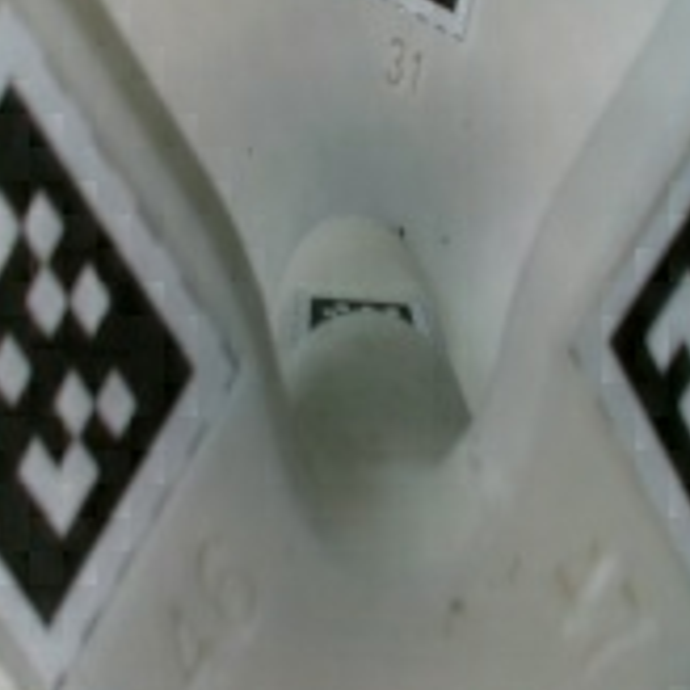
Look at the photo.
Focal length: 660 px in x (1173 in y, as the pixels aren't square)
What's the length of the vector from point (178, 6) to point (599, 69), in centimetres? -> 10.2 centimetres
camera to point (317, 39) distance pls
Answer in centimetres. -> 16.0 centimetres
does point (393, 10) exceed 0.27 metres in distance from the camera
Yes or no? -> no
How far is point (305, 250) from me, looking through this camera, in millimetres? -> 162 millimetres
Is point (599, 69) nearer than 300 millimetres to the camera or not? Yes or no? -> yes
